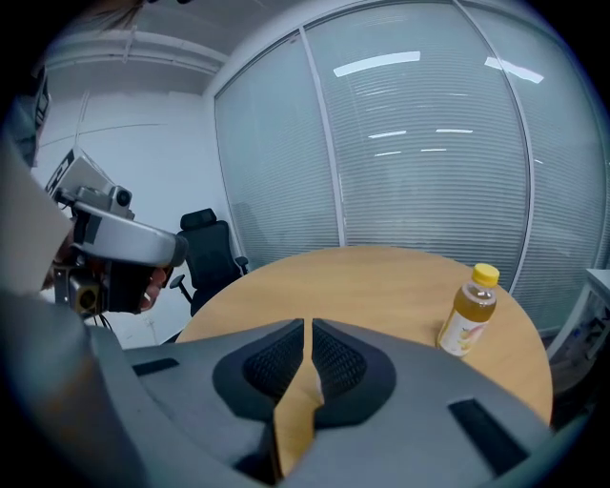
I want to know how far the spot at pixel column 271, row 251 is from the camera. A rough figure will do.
~1.19 m
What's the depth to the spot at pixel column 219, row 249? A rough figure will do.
~1.25 m
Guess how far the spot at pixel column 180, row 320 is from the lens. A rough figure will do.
~1.07 m
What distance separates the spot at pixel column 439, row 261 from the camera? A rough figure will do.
~0.46 m
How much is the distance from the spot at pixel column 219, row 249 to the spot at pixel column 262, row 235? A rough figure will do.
~0.48 m
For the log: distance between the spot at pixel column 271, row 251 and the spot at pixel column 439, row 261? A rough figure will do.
~1.11 m
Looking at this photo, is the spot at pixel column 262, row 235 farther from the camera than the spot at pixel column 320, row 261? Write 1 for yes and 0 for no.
1
